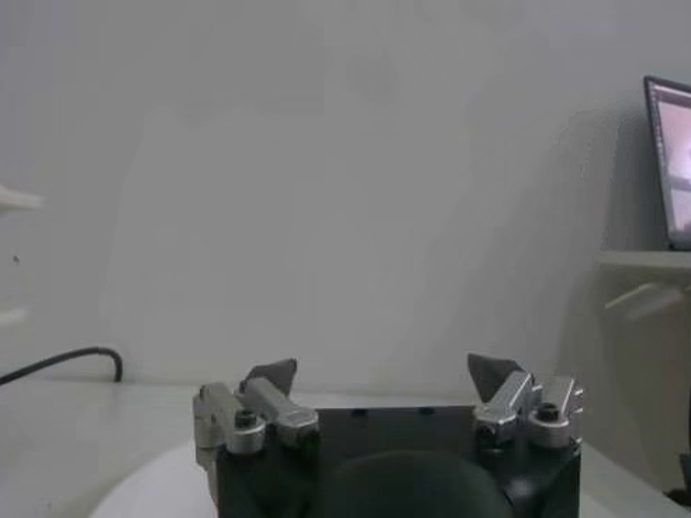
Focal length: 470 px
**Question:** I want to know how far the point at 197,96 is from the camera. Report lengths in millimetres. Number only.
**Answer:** 565

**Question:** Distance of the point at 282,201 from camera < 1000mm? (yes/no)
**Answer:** yes

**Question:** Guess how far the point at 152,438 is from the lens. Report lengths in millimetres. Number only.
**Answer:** 413

